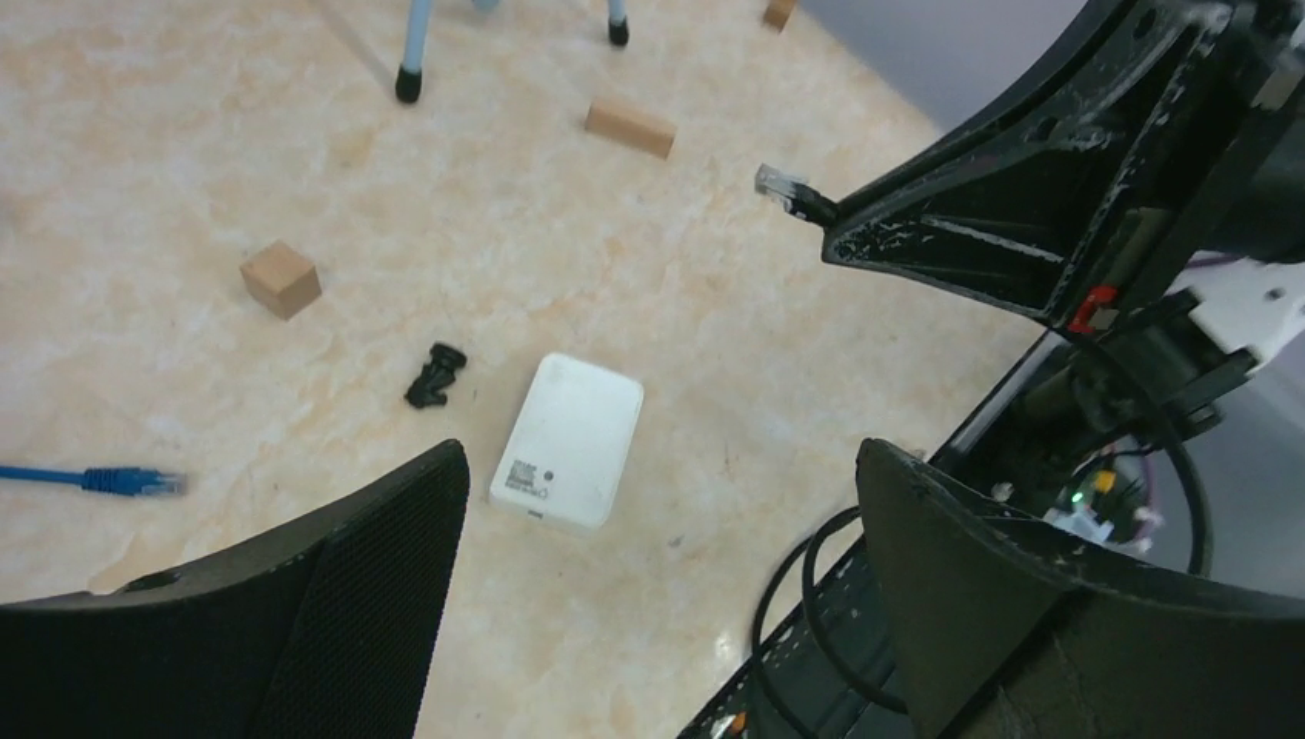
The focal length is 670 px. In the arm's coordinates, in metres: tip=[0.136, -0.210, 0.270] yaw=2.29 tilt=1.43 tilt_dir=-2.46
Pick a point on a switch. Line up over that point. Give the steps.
Switch: at (567, 438)
Where the gripper would land: (538, 649)
Error right in the image ~ 0.004 m
Error up in the image ~ 0.116 m
Image right, in the arm's axes = (cos(yaw), sin(yaw)) = (cos(2.29), sin(2.29)) = (-0.659, 0.752)
Image up, in the arm's axes = (-sin(yaw), cos(yaw)) = (-0.752, -0.659)
Move = error right * image right + error up * image up = 0.004 * (-0.659, 0.752) + 0.116 * (-0.752, -0.659) = (-0.090, -0.073) m
Target = tip + move = (0.136, -0.210) + (-0.090, -0.073) = (0.046, -0.283) m
Length of the move = sqrt((-0.090)**2 + (-0.073)**2) = 0.116 m
Already lined up (within 0.02 m)? 0.116 >= 0.02, so no
